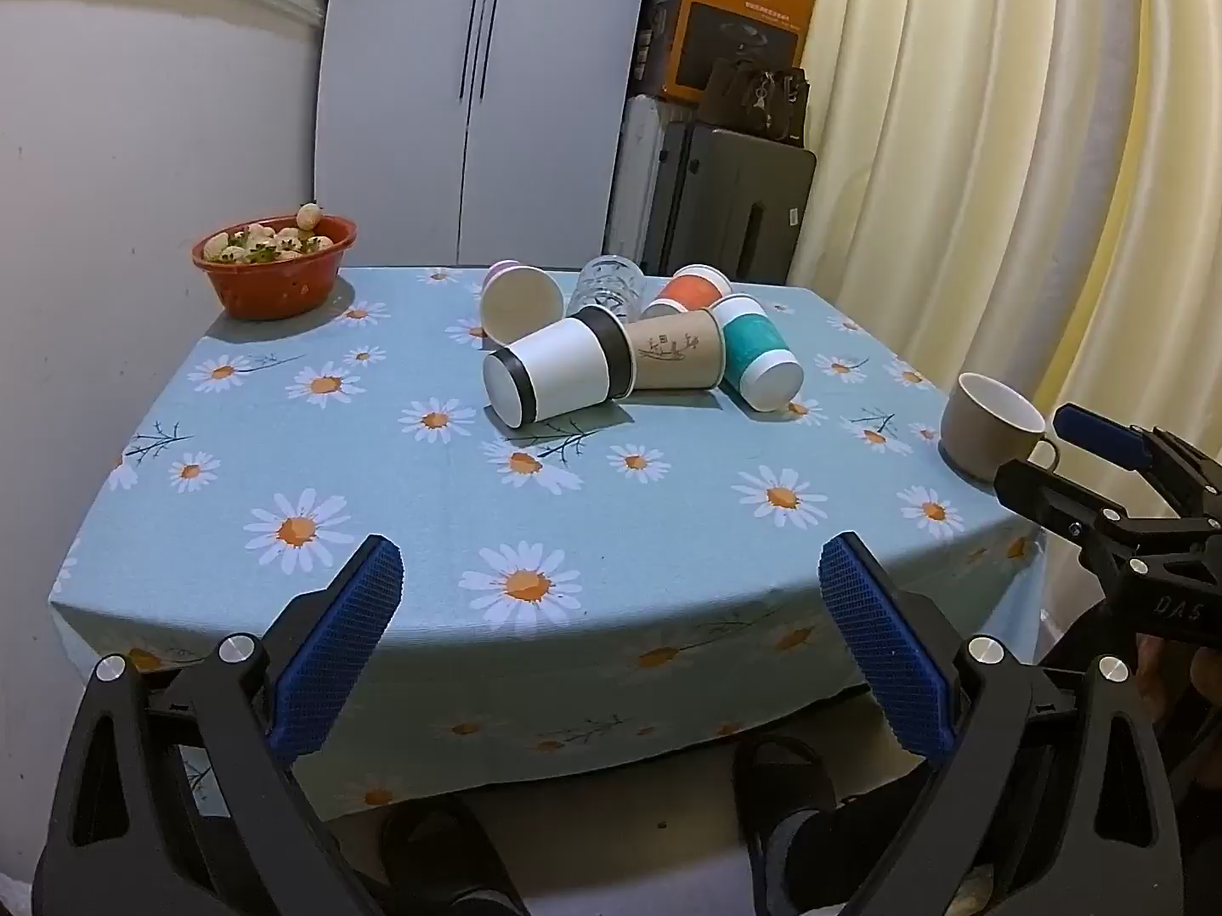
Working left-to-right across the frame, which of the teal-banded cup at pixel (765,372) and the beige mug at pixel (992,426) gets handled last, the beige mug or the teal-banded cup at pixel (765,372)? The beige mug.
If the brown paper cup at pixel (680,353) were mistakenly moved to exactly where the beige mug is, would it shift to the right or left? Right.
